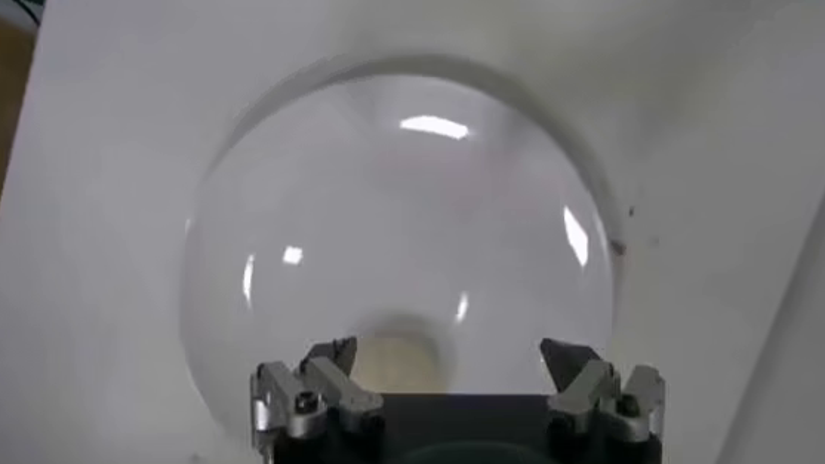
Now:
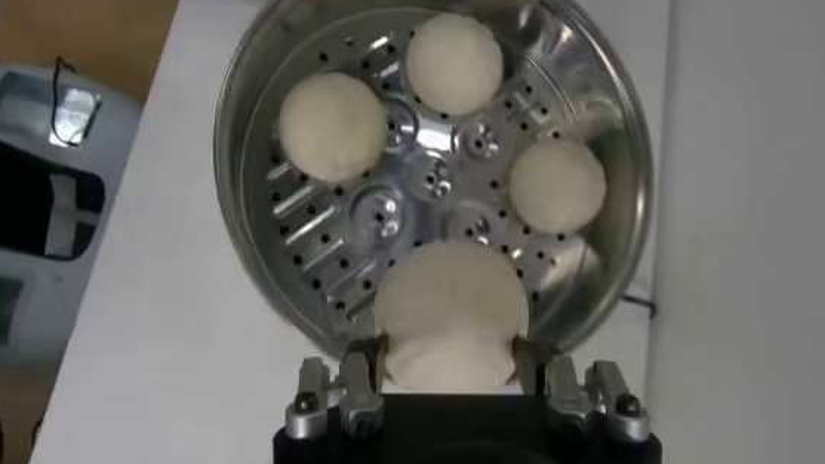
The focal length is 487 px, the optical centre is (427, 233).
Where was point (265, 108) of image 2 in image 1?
out of view
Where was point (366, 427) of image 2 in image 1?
on the gripper
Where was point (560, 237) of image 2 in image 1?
out of view
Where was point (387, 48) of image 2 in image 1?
out of view
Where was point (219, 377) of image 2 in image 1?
out of view
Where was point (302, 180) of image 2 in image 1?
out of view
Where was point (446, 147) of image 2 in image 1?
out of view
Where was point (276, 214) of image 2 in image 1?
out of view
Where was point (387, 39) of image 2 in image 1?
out of view
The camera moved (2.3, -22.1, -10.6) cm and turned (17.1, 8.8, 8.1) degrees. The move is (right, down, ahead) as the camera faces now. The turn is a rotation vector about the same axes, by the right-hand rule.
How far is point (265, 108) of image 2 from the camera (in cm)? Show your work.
Same point in image 1: out of view, so can't triangulate
Estimated depth ≈ 35.5 cm
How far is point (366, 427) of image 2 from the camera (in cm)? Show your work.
Same point in image 1: it moves with the camera, so can't triangulate
Estimated depth ≈ 14.5 cm
